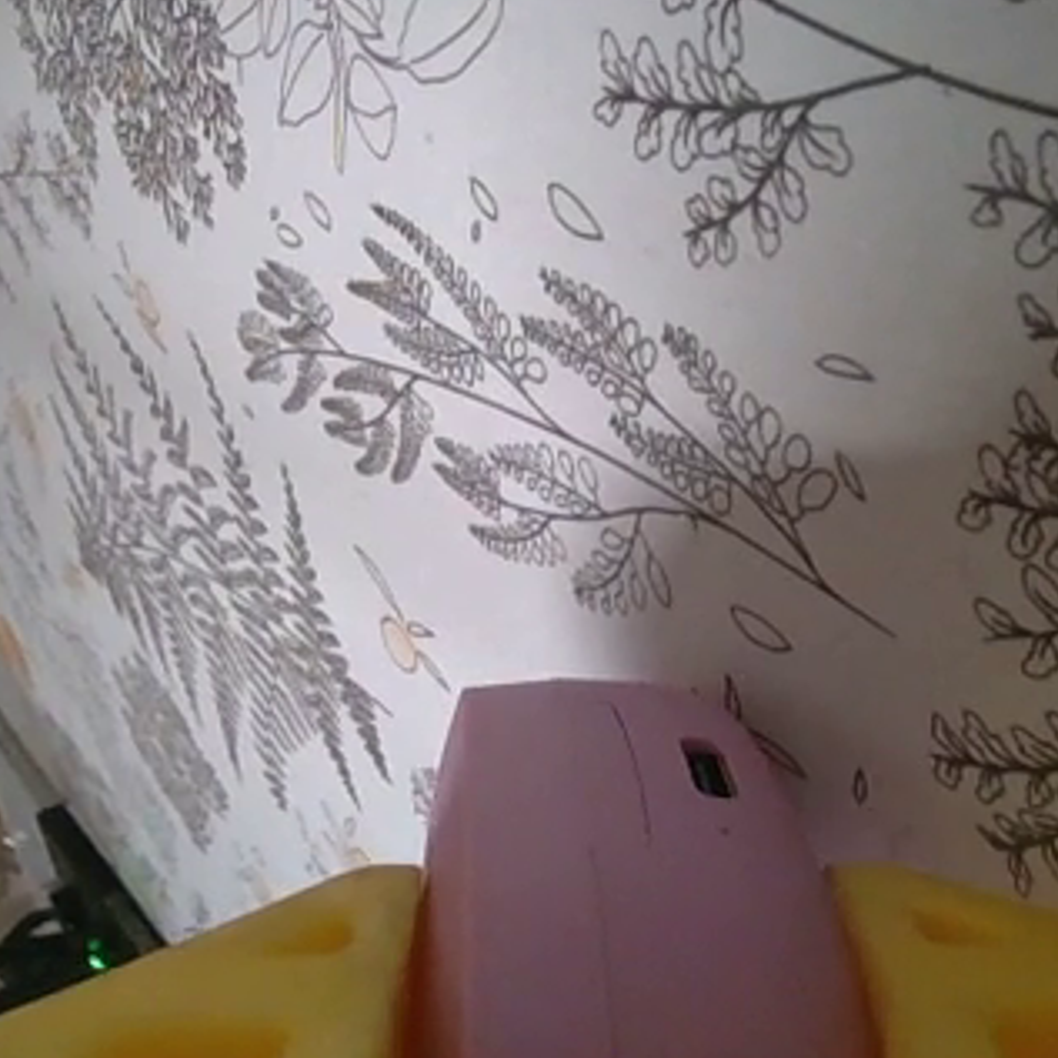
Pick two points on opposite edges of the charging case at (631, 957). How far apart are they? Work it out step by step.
True size ≈ 2.7 cm
Edge pixels: (415, 957), (856, 957)
Size in pixels = 856 − 415 = 441 px
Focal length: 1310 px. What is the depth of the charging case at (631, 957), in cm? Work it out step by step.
Depth = focal length × true size / size in pixels = 1310 × 2.7 / 441 = 8.0 cm
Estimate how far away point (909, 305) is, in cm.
8.2
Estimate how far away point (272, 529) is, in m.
0.193
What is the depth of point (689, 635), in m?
0.115
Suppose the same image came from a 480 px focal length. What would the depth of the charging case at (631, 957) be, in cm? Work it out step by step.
Depth = focal length × true size / size in pixels = 480 × 2.7 / 441 = 2.9 cm
